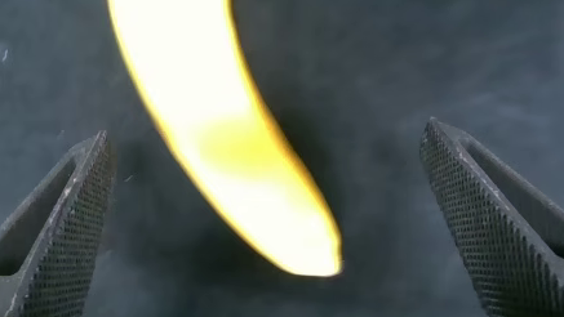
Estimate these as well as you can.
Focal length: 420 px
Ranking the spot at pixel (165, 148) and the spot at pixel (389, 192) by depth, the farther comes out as the spot at pixel (389, 192).
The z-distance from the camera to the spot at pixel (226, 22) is 0.12 meters.
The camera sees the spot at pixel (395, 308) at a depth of 0.23 meters.
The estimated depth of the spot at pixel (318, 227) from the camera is 0.17 meters.
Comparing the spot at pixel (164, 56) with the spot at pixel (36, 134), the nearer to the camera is the spot at pixel (164, 56).
